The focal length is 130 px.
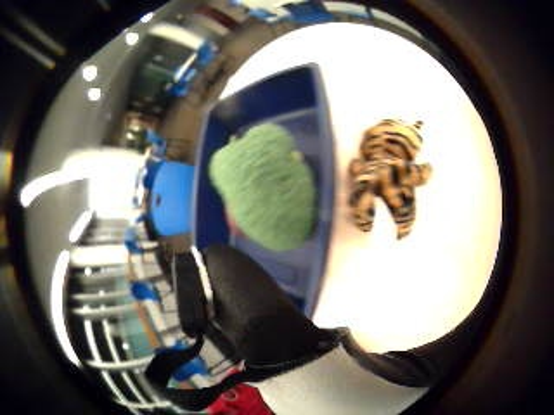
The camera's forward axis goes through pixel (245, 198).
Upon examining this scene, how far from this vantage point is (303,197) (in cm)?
15.8

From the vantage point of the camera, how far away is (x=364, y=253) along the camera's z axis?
15.4 cm
